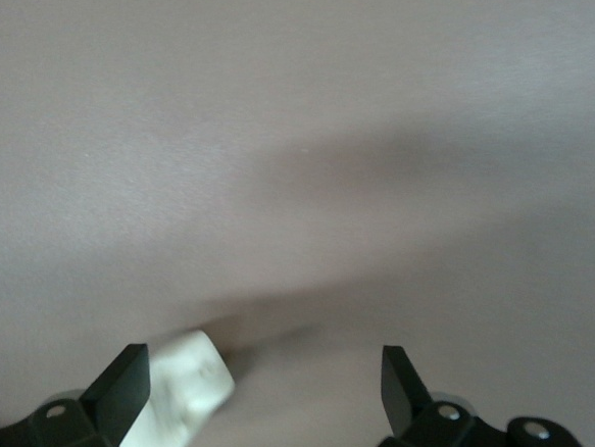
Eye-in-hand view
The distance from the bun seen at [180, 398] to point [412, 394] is 105 millimeters.
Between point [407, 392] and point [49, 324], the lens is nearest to point [407, 392].
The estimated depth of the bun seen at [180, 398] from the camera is 172 millimeters.
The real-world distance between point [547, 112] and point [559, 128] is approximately 9 millimeters.
